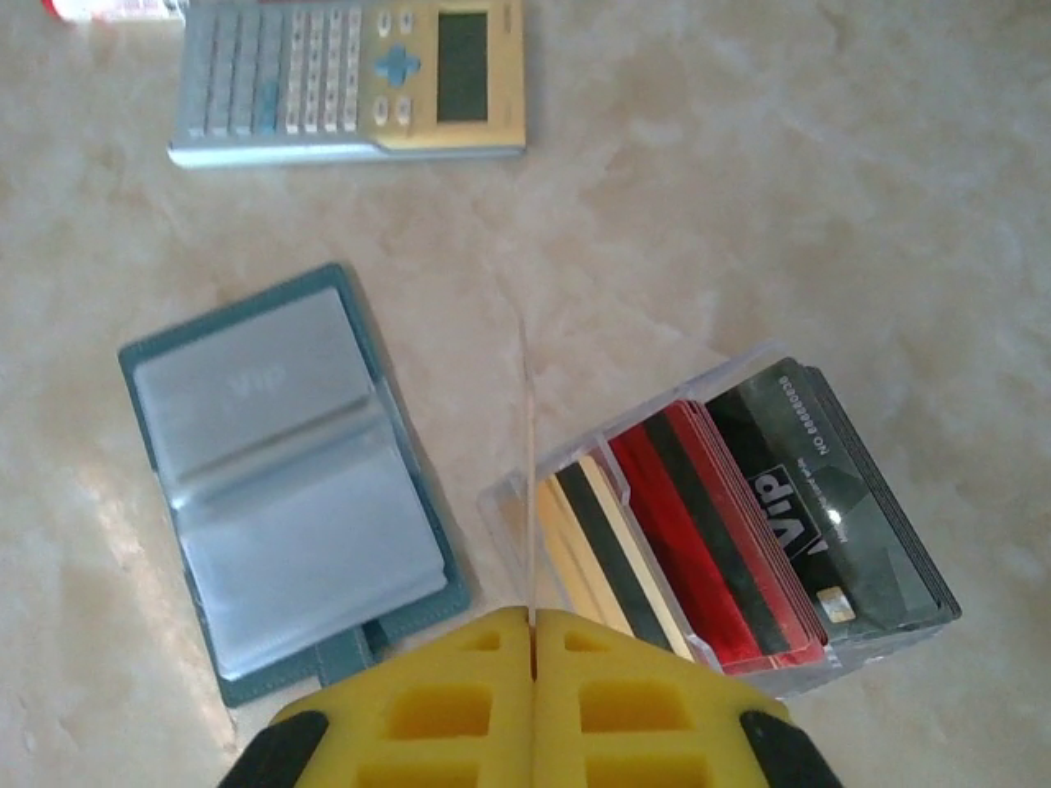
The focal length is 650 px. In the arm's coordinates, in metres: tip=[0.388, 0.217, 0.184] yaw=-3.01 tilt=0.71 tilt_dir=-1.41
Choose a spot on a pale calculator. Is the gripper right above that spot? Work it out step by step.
Pale calculator: pixel (289, 82)
Going straight down, the gripper lands at: (538, 600)
Offset right in the picture ≈ -0.110 m
Offset up in the picture ≈ 0.224 m
Picture right, in the arm's axes = (cos(yaw), sin(yaw)) = (cos(-3.01), sin(-3.01)) = (-0.991, -0.131)
Picture up, in the arm's axes = (-sin(yaw), cos(yaw)) = (0.131, -0.991)
Move = offset right × picture right + offset up × picture up = -0.110 × (-0.991, -0.131) + 0.224 × (0.131, -0.991) = (0.138, -0.208) m
New position = tip + move = (0.388, 0.217) + (0.138, -0.208) = (0.526, 0.009) m
Length of the move = √(0.138² + (-0.208)²) = 0.250 m
Lined up (within 0.02 m)? 0.250 ≥ 0.02, so no
